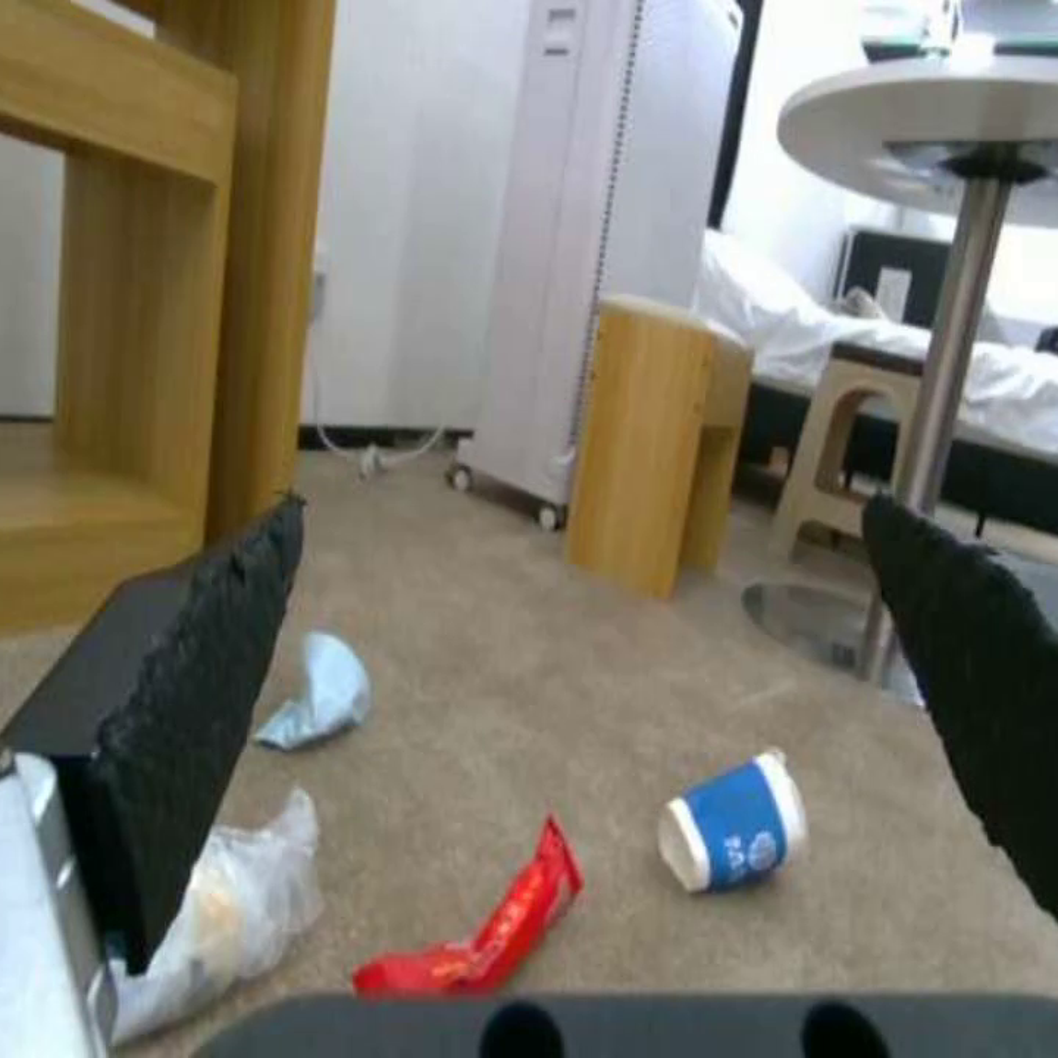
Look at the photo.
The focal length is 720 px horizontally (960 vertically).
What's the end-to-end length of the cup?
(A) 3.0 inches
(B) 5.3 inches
(B)
